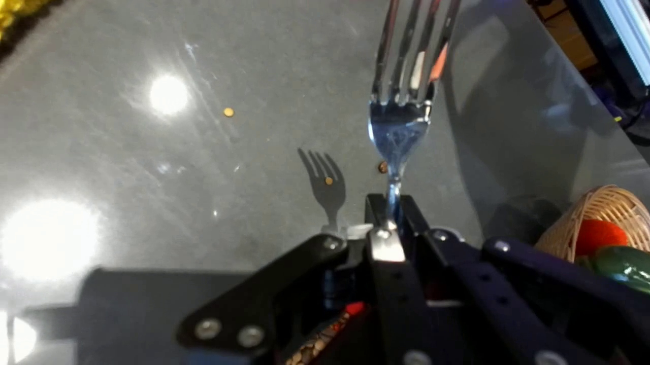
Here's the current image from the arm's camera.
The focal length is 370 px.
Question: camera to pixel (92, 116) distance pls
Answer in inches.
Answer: About 7.7 in from the camera.

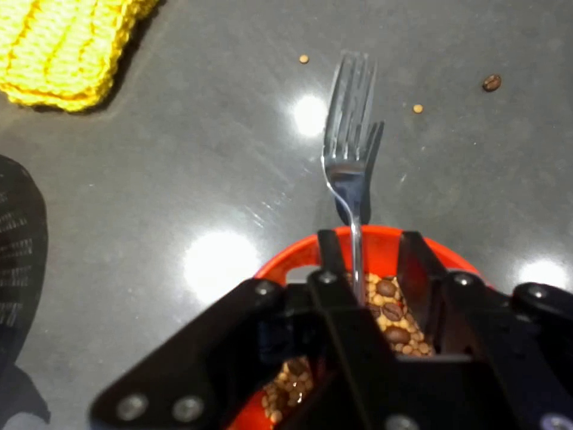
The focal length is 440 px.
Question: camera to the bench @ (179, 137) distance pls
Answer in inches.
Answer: About 10.8 in from the camera.

